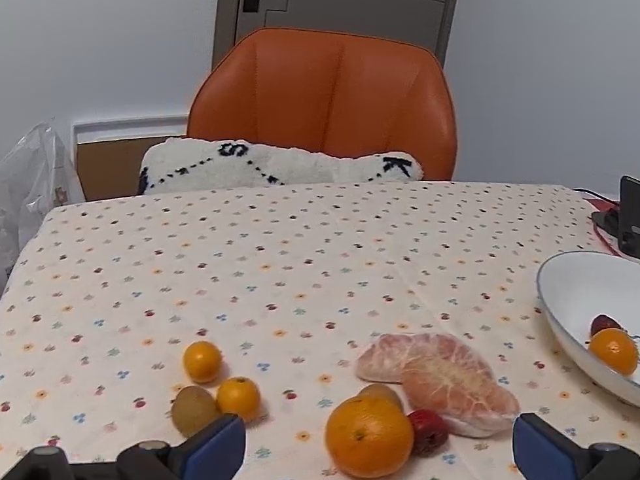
- Would the kiwi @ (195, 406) have to move rightward in the image to sit directly above or below the peeled pomelo segment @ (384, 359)?
= yes
- Shifting the orange @ (370, 439) which way, left or right in the camera view, would widen the horizontal gap between it and the kiwi?
= right
- To tow the red fruit @ (431, 429) further from the centre of the photo, which side of it should the rope be tied to, right or left?
= right
